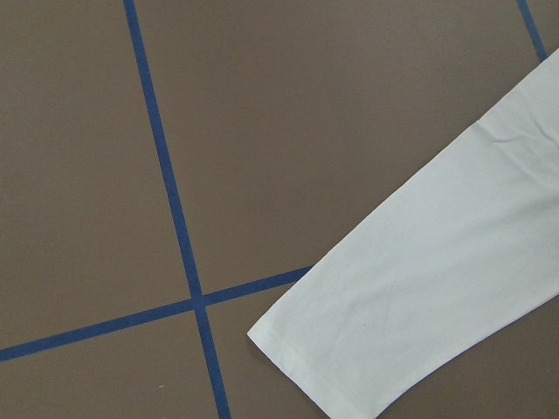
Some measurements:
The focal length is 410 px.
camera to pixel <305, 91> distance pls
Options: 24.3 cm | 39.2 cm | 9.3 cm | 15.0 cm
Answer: 39.2 cm
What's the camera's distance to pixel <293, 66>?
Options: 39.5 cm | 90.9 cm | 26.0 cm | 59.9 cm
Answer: 39.5 cm
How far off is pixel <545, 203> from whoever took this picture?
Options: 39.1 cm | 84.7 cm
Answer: 39.1 cm
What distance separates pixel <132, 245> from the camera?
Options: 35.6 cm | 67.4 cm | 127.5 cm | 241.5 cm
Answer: 35.6 cm
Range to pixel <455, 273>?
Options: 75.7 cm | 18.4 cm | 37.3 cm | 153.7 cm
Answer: 37.3 cm
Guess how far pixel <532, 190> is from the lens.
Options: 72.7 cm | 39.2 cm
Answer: 39.2 cm
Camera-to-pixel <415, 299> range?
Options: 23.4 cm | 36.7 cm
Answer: 36.7 cm
